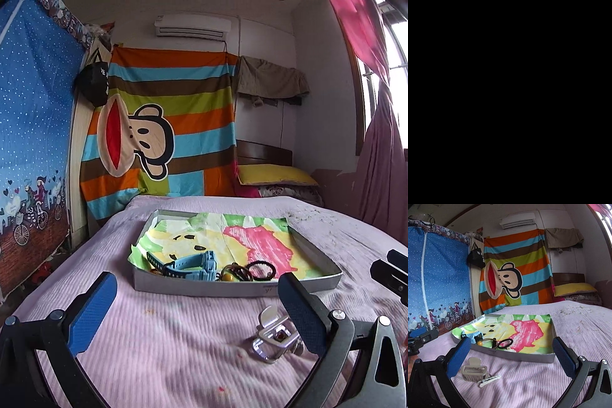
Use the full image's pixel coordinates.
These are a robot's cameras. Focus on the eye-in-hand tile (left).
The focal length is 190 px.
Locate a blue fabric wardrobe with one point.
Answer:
[6,141]

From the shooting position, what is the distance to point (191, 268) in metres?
0.26

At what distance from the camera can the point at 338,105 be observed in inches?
46.32

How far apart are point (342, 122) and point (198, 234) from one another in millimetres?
1535

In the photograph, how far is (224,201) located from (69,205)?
1125 millimetres

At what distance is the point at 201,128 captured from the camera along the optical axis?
5.333ft

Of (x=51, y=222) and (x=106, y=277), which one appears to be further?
(x=51, y=222)

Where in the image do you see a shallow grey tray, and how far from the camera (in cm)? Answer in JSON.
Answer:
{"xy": [232, 287], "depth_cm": 22.8}

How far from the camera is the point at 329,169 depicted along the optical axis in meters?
1.35

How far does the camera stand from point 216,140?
161.0cm

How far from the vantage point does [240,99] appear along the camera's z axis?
1735 mm

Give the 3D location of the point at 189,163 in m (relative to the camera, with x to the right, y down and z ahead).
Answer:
(-0.123, -0.341, 1.595)

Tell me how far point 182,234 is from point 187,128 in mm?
1416

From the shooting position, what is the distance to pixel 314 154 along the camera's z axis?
5.102ft

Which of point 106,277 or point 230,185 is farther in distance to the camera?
point 230,185

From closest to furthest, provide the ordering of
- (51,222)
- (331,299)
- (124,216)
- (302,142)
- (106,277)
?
(106,277), (331,299), (124,216), (51,222), (302,142)

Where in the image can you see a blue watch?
[191, 267]

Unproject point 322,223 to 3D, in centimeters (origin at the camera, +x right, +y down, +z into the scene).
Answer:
(37.3, 5.4, 52.3)

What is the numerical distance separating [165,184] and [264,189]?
0.76 meters

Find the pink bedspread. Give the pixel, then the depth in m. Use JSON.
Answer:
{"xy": [169, 345], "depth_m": 0.147}

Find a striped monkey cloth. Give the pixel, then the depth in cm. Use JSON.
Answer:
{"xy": [163, 135], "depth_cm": 156.1}

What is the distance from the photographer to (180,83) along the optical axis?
1553mm
